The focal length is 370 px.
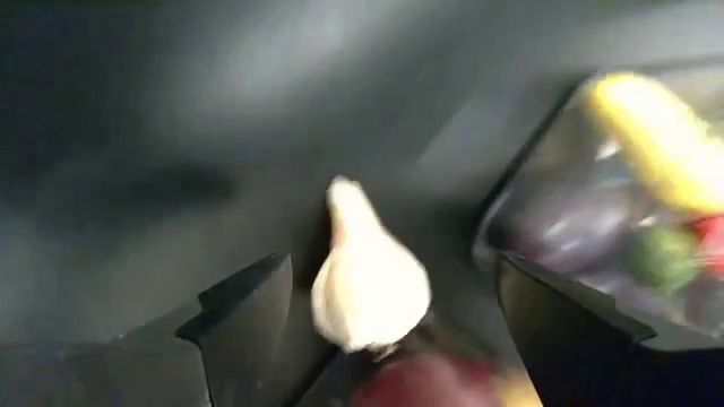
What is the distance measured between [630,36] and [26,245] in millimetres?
328

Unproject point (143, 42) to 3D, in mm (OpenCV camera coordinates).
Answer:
(-65, -48, 107)

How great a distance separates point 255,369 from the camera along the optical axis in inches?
3.10

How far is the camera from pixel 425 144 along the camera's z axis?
0.174m

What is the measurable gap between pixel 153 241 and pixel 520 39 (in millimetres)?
191

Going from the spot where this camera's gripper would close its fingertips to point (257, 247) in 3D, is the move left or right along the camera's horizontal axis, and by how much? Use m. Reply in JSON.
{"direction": "left", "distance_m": 0.053}

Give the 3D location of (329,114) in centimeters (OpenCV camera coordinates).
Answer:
(-1.4, -3.6, 14.4)

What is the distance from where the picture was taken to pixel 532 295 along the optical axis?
86mm

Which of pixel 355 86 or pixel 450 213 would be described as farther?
pixel 450 213

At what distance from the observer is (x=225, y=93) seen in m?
0.123

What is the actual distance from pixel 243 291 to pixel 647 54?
31.3cm

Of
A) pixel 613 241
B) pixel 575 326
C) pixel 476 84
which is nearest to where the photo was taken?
pixel 575 326

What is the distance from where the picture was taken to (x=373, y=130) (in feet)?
0.516

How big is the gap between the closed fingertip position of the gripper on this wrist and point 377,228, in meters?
0.048

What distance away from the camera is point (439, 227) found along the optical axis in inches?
7.71

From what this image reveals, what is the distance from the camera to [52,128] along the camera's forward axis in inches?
4.02

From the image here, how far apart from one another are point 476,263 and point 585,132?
115mm

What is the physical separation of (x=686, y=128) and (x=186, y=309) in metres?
0.270

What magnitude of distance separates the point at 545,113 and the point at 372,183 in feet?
0.402

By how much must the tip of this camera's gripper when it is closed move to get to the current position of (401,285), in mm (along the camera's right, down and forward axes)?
(5, 14, 44)

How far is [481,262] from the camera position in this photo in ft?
0.713

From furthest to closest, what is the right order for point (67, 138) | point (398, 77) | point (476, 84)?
point (476, 84)
point (398, 77)
point (67, 138)

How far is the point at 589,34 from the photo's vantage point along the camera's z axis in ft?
0.706

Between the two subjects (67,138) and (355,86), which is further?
(355,86)

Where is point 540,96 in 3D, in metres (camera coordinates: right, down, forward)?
(0.100, -0.063, 0.208)

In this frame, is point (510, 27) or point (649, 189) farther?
point (649, 189)

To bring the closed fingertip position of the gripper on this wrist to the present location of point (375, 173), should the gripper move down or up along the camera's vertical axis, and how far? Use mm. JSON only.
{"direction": "up", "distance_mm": 34}
